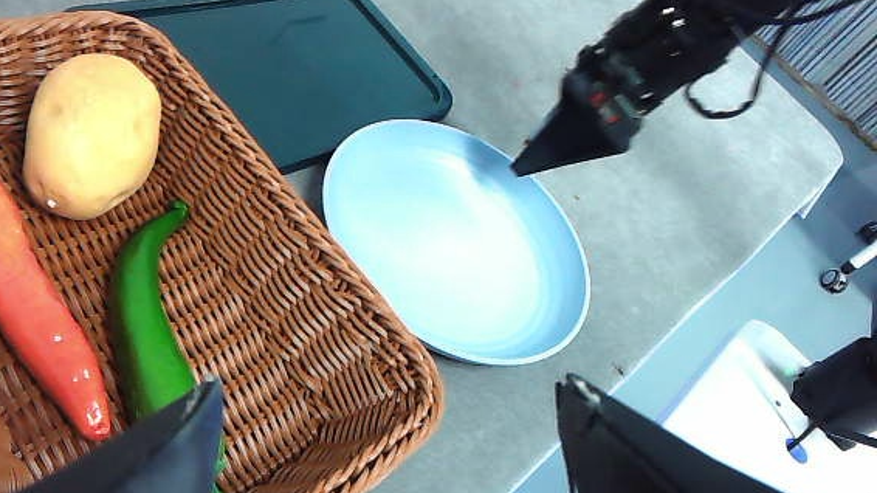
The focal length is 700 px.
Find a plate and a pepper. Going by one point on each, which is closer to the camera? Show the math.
Plate: pixel (505, 326), depth ≈ 46.7 cm
Pepper: pixel (154, 344), depth ≈ 31.0 cm
Comparison: 31.0 < 46.7
Closer: pepper
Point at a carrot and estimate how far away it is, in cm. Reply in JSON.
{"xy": [10, 298], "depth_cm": 29.3}
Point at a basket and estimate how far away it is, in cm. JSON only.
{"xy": [304, 335], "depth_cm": 36.3}
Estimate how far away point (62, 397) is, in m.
0.291
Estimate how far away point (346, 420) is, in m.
0.344
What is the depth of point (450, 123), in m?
0.578
